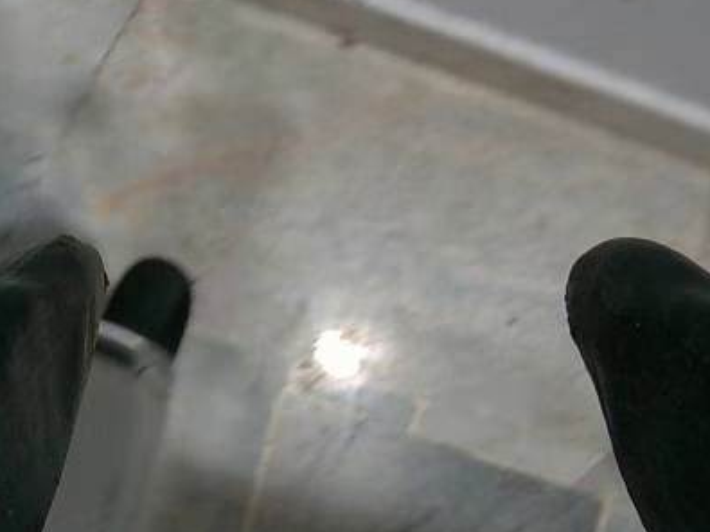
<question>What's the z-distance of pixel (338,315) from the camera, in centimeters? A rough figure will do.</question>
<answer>65 centimeters</answer>
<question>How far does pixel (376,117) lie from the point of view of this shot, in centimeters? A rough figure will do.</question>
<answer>65 centimeters</answer>
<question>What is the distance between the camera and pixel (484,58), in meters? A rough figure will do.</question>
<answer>0.60 meters</answer>
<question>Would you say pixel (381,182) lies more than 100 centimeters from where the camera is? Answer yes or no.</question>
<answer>No</answer>
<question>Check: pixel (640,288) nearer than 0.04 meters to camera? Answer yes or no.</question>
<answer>No</answer>
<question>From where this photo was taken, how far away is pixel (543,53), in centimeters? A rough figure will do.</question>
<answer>58 centimeters</answer>
